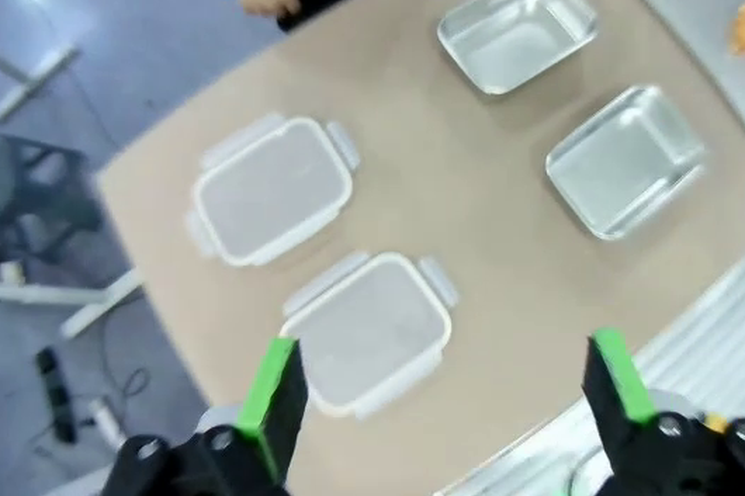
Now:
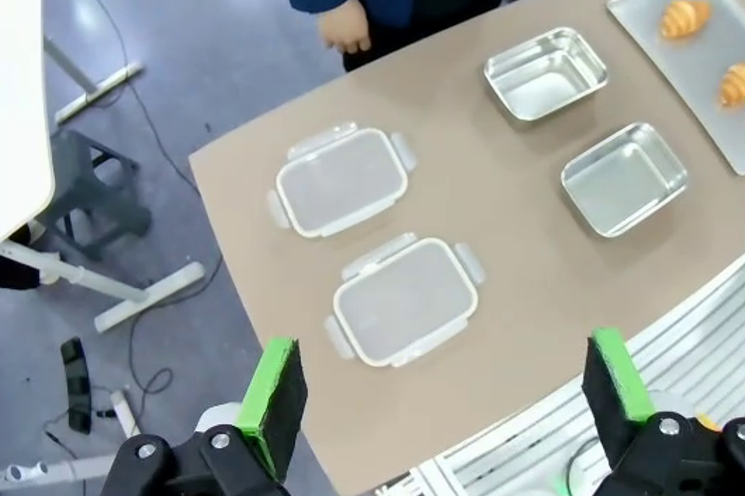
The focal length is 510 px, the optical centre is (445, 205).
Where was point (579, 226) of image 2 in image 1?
[571, 222]
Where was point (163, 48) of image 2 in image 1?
[97, 22]
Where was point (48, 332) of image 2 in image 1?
[20, 344]
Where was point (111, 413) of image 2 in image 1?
[93, 421]
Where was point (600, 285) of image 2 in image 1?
[600, 293]
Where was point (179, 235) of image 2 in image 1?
hidden
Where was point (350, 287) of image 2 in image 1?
[297, 323]
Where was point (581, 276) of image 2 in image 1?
[576, 284]
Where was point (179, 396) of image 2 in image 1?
[157, 396]
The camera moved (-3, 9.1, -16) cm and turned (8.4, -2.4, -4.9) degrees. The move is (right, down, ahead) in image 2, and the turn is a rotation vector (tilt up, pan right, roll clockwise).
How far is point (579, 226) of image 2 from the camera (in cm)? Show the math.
Match in image 1: (571, 222)
Lens distortion: small
Without the rotation = (571, 222) rotated by (-8.4, 2.4, 4.9) degrees = (591, 310)
Parallax in y = 310 - 226 = 84 px
Pixels from centre = 310 - 205 = 105 px
Depth = (focal length * move down - pixels from centre * move ahead) / parallax = (510 * 9.1 - 105 * (-16)) / 84 = (4641 - (-1680)) / 84 = 6321 / 84 = 75.2 cm
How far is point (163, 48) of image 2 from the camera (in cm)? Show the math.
Match in image 1: (97, 22)
Lens distortion: too large to triangulate
Depth ~ 193.0 cm
